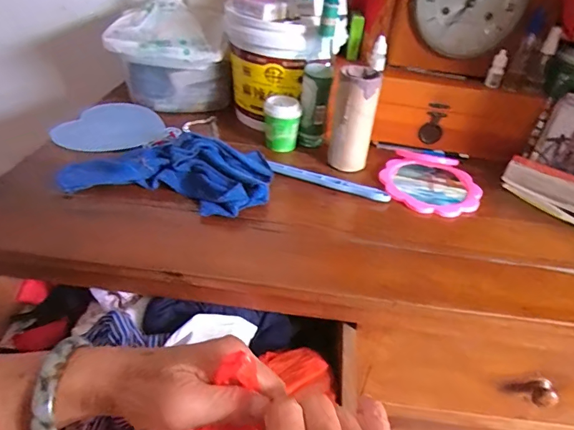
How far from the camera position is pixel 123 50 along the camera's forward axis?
2.243 ft

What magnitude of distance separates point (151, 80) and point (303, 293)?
48.6cm

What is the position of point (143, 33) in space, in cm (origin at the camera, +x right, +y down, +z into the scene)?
(-22.9, -29.1, 70.2)

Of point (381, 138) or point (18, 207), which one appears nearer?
point (18, 207)

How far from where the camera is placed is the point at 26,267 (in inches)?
18.95

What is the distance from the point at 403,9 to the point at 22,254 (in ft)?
1.944

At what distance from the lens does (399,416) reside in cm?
59.3

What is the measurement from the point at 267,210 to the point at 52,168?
11.17 inches

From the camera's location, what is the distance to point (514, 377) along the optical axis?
52.2 centimetres

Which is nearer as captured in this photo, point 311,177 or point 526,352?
point 526,352

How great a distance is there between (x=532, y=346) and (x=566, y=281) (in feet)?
0.311

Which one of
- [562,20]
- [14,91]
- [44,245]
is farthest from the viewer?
[14,91]

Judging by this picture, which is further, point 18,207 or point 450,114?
point 450,114

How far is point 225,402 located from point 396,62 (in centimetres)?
59.8

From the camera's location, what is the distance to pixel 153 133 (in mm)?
687

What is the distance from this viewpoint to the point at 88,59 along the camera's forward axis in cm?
88.6

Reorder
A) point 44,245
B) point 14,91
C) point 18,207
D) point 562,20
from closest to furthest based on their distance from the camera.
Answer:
point 44,245 < point 18,207 < point 562,20 < point 14,91

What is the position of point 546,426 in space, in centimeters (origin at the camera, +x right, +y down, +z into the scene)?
(36.3, 29.7, 56.8)

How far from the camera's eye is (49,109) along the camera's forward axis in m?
0.997

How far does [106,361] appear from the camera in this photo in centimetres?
28.4

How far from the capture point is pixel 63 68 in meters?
0.898

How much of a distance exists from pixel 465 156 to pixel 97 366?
2.092ft

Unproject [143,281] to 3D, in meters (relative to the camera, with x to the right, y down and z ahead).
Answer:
(-0.156, 0.073, 0.480)
